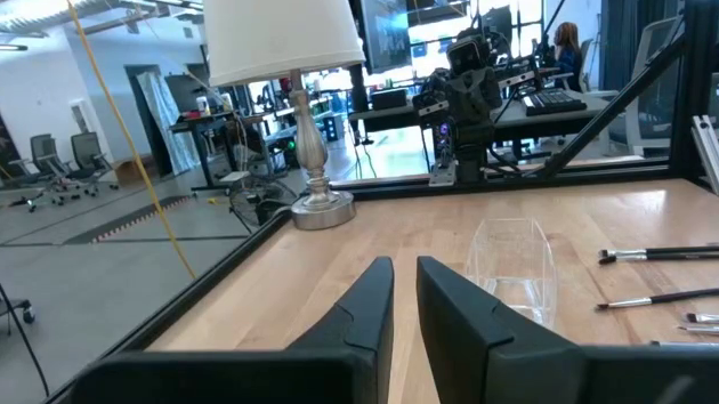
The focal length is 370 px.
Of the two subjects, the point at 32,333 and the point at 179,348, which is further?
the point at 32,333

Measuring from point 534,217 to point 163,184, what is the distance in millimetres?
5489

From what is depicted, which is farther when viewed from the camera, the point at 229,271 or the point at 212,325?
the point at 229,271

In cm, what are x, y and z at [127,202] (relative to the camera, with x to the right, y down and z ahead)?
(-300.4, 0.7, 477.2)

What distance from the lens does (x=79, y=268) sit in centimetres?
294.1

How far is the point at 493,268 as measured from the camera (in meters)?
0.46

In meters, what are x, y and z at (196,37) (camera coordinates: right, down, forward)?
(-2.365, -2.397, 5.369)

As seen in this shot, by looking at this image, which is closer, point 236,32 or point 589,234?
point 589,234

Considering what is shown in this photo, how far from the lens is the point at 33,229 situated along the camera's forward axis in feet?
13.73

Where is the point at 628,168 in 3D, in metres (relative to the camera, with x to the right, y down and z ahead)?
(0.493, -0.062, 0.667)

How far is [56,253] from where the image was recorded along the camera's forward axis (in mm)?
3359

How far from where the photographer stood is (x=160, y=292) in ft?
7.70

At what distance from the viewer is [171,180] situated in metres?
5.28

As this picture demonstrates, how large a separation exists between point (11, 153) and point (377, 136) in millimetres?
5837

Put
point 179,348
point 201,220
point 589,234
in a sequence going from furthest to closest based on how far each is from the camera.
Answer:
point 201,220
point 589,234
point 179,348

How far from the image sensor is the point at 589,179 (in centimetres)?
67.2

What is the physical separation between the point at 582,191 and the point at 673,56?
0.24 meters

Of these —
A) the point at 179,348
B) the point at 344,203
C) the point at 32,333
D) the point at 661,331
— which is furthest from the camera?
the point at 32,333

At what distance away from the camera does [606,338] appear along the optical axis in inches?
12.63

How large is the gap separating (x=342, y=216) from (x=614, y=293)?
44.4 cm

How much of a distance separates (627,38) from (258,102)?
12.137 feet

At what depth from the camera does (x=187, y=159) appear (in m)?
5.38

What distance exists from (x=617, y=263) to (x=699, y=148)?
1.069ft
